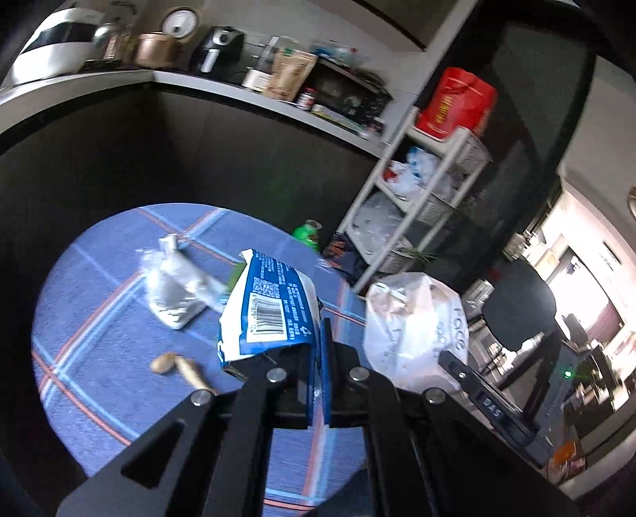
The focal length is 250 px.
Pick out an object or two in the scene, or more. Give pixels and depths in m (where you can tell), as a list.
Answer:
- bag (410, 326): 0.242 m
- tabletop (99, 302)

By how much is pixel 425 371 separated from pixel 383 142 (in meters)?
1.241

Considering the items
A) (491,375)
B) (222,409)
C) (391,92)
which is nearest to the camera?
(222,409)

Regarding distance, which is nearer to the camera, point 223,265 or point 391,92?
point 223,265

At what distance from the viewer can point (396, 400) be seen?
0.065 metres

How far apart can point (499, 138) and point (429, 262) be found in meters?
0.674

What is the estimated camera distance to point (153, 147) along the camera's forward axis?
0.809m

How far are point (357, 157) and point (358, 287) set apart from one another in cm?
67.5

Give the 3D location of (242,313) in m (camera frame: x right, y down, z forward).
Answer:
(-0.037, 0.024, 0.112)

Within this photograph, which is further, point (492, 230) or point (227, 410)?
point (492, 230)

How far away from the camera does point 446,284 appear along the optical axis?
3.074 ft

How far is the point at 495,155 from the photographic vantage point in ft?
2.535

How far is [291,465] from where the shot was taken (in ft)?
0.653

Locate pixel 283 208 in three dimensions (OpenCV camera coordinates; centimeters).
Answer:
(-18.7, -29.7, 126.9)

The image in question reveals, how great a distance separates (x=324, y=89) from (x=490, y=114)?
2.968 ft

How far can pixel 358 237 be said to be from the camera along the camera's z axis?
1135 millimetres

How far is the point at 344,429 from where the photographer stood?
261 mm

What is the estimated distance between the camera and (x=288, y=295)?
13.2 cm
